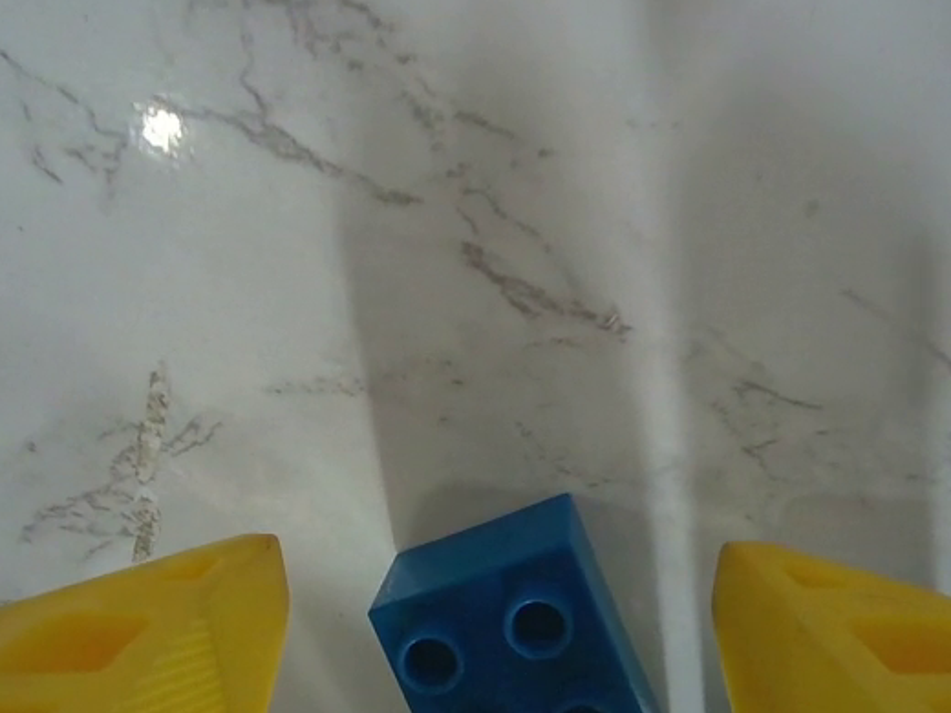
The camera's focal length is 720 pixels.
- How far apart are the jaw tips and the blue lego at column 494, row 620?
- 0.010 metres
